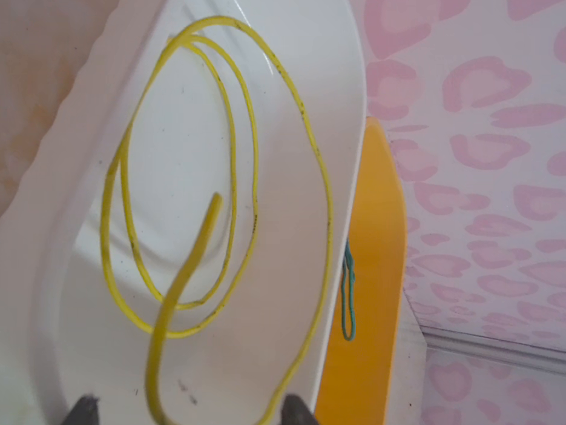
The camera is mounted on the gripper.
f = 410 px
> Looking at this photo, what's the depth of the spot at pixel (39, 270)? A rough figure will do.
The spot at pixel (39, 270) has a depth from the camera of 8 centimeters.
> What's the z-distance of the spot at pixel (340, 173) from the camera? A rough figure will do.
The z-distance from the camera to the spot at pixel (340, 173) is 26 centimeters.
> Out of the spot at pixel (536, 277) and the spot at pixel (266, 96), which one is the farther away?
Of the pair the spot at pixel (536, 277) and the spot at pixel (266, 96), the one farther out is the spot at pixel (536, 277).
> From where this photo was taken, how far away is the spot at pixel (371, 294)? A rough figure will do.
The image puts the spot at pixel (371, 294) at a depth of 39 centimeters.
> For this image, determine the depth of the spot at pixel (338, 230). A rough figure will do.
In camera coordinates, the spot at pixel (338, 230) has a depth of 24 centimeters.
